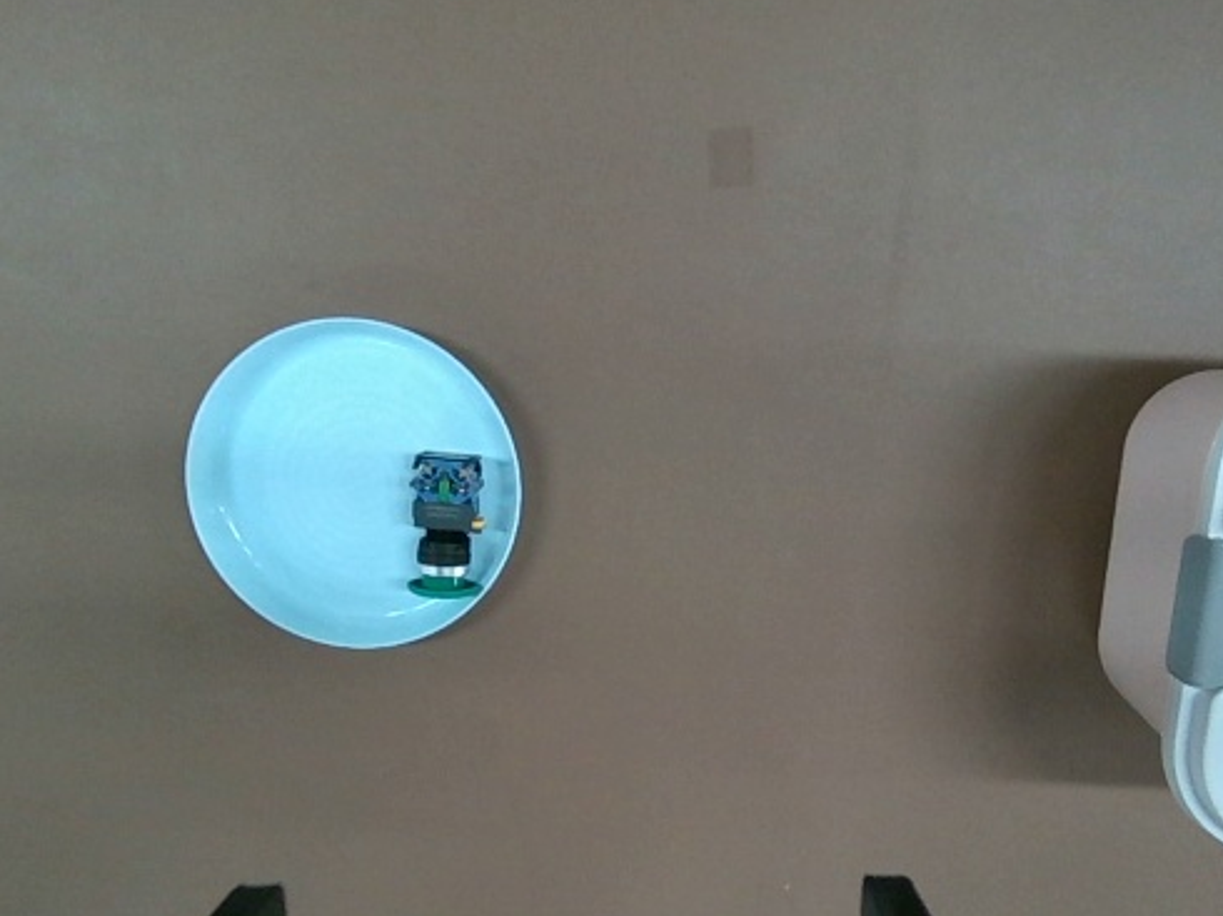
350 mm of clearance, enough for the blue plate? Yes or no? yes
